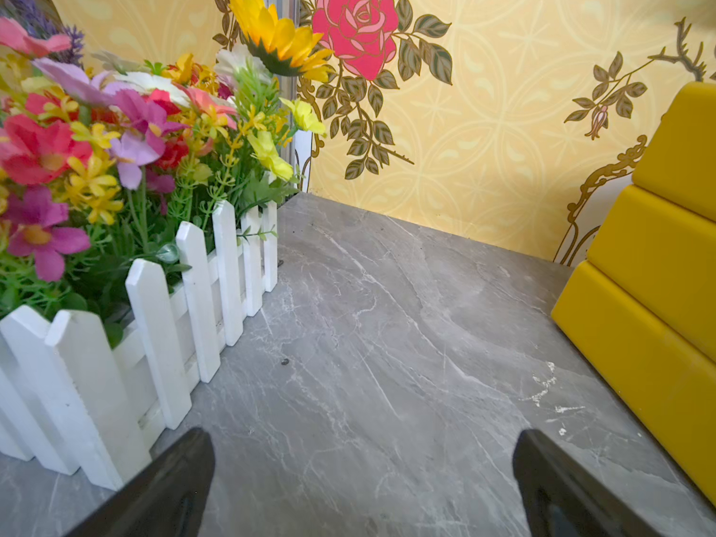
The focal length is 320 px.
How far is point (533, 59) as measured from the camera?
404 mm

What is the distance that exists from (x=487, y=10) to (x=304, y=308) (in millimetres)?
406

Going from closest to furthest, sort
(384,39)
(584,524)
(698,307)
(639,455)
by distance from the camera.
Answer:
1. (584,524)
2. (698,307)
3. (639,455)
4. (384,39)

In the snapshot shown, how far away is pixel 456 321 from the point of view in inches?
13.32

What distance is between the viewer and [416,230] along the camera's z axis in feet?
1.631

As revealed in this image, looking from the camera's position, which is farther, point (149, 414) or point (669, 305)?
point (669, 305)

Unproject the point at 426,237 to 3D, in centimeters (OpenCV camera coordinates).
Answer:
(10.3, -4.5, 48.2)

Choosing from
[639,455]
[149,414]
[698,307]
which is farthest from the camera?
[639,455]

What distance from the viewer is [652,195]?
258 millimetres

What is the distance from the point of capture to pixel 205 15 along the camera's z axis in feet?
1.493

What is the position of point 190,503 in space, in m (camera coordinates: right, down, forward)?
(-0.047, 0.062, 0.090)

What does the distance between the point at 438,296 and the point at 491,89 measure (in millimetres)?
279

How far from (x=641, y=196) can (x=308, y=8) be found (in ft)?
1.487

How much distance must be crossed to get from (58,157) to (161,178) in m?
0.063

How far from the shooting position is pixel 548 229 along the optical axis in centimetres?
49.5

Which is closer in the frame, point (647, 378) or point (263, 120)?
point (263, 120)

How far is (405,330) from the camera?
1.040 ft

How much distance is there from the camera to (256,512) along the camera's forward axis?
183mm

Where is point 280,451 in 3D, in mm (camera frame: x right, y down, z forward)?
(-51, 112, 210)

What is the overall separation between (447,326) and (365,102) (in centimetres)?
33.7

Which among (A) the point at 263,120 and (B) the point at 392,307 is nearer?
(A) the point at 263,120

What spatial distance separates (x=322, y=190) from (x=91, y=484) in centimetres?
46.7

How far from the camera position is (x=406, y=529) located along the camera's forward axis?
0.612 ft
